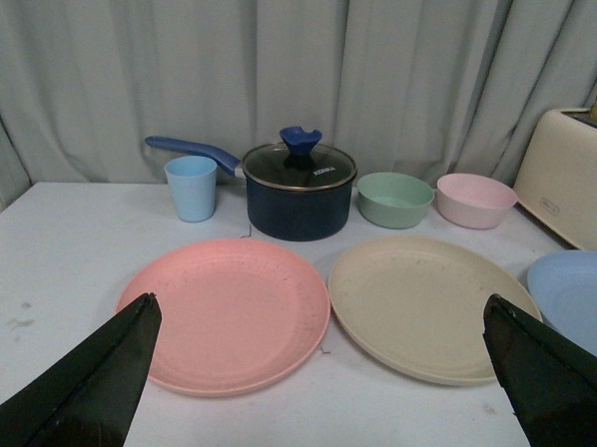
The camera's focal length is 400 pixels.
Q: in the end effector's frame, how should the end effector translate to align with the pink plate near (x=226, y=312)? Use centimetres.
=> left 6.5, down 24.9
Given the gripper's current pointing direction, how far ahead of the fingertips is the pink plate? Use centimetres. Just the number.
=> 25.3
